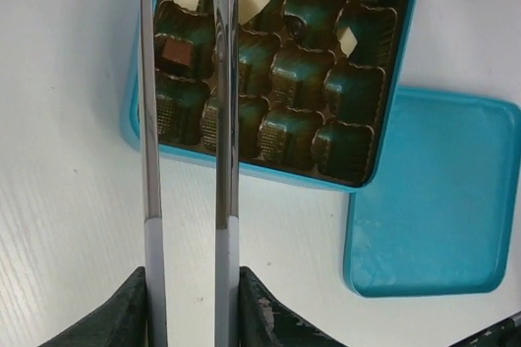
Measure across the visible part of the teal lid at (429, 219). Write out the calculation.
Real span: about 18.9 cm
Opposite edges: (420, 295), (446, 92)
Span in pixels = sqrt((446 - 420)^2 + (295 - 92)^2) = 205 px
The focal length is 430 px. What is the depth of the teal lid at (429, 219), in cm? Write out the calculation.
Depth = focal length * real span / span in pixels = 430 * 18.9 / 205 = 39.6 cm
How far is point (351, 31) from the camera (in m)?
0.302
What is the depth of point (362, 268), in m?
0.380
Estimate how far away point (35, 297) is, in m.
0.303
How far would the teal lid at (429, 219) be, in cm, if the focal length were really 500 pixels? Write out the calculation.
Depth = focal length * real span / span in pixels = 500 * 18.9 / 205 = 46.1 cm
